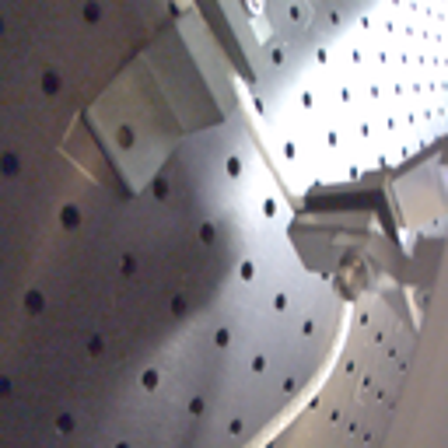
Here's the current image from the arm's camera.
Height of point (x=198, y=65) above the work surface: 29 millimeters
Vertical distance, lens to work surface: 126 millimeters
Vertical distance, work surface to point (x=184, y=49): 27 millimeters
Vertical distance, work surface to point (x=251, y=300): 0 millimeters
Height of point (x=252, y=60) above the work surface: 28 millimeters
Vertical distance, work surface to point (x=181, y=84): 16 millimeters
